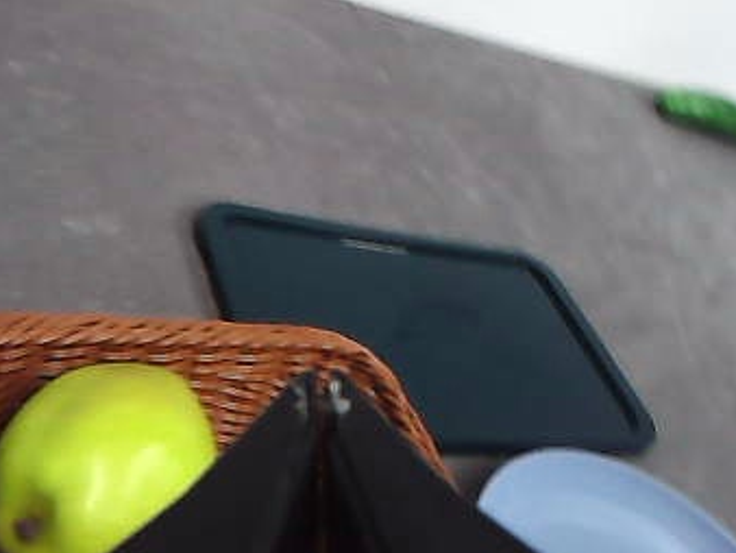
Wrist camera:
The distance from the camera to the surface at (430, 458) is 40.4 centimeters.
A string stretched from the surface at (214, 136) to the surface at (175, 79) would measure 5.9 centimeters.
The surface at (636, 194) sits 88.2 centimeters from the camera.
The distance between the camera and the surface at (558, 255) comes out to 72.3 centimeters.
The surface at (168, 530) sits 9.0 centimeters from the camera.
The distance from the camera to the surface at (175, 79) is 64.0 centimeters.
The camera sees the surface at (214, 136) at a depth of 61.1 centimeters.
